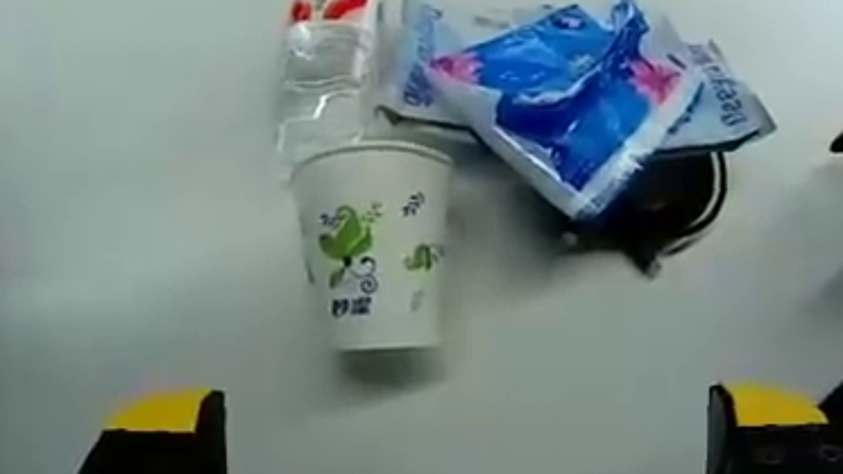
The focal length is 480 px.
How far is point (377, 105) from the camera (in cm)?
23.1
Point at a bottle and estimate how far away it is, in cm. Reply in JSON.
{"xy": [329, 51], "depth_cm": 22.6}
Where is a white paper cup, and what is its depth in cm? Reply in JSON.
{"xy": [370, 198], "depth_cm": 18.5}
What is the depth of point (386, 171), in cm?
18.9
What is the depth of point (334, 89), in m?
0.221
